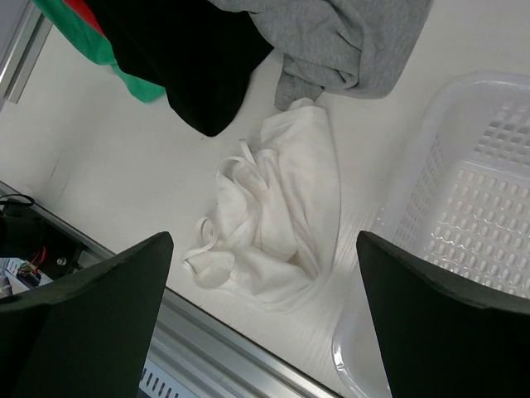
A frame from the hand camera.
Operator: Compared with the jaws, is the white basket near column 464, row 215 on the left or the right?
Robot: right
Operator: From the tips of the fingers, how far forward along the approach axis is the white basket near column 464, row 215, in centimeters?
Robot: 11.2 centimeters
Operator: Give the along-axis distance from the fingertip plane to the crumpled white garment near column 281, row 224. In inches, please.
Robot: 5.5 inches
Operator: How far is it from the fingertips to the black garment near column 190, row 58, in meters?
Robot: 0.315 meters
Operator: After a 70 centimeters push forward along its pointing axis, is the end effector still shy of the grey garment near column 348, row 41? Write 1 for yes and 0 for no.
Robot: 0
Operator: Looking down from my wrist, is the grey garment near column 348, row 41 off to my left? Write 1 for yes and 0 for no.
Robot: 0
